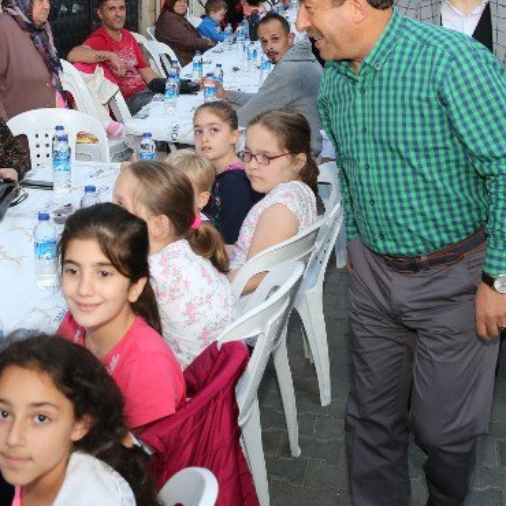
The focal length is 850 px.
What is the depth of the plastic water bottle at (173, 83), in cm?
683.6
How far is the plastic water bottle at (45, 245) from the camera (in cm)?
328.5
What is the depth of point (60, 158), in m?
4.270
